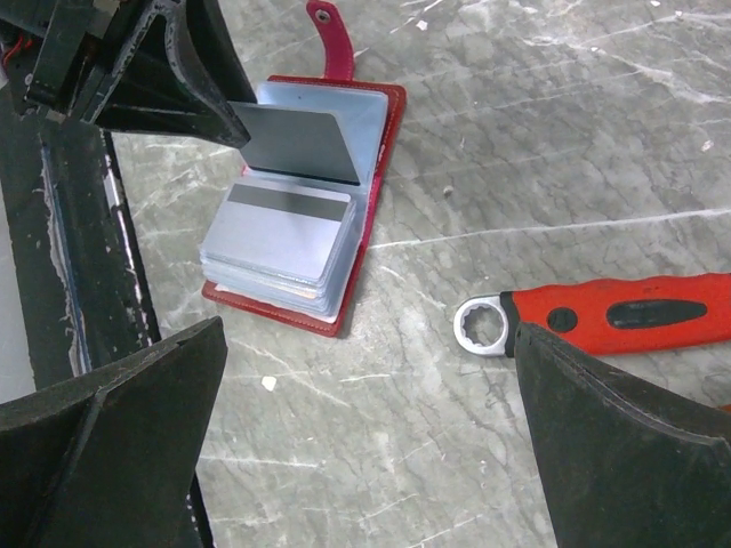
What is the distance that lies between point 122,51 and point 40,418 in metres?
0.172

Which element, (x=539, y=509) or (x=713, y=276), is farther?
(x=539, y=509)

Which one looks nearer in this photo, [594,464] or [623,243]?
[594,464]

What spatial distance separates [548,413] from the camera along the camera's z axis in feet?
0.383

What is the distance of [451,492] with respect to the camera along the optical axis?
258 millimetres

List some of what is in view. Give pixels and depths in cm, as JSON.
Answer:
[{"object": "red-handled wrench", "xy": [624, 313], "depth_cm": 22.4}, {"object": "holder", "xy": [371, 191], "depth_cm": 29.8}, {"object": "lifted card", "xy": [298, 143], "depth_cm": 28.2}, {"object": "black rail", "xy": [77, 252], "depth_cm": 40.2}]

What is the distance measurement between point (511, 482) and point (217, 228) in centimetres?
22.3

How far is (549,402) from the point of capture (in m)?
0.115

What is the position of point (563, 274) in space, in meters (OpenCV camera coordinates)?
(0.103, 0.000, 0.252)

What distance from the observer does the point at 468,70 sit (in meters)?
0.292

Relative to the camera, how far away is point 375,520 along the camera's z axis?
0.272m

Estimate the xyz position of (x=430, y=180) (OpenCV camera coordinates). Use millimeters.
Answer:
(38, -55, 291)

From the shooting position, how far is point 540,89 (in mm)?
272

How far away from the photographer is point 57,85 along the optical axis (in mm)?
212

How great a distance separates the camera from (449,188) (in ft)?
0.935

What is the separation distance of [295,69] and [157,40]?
0.494 feet

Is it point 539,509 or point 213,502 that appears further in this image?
point 213,502

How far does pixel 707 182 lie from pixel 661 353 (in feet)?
0.283
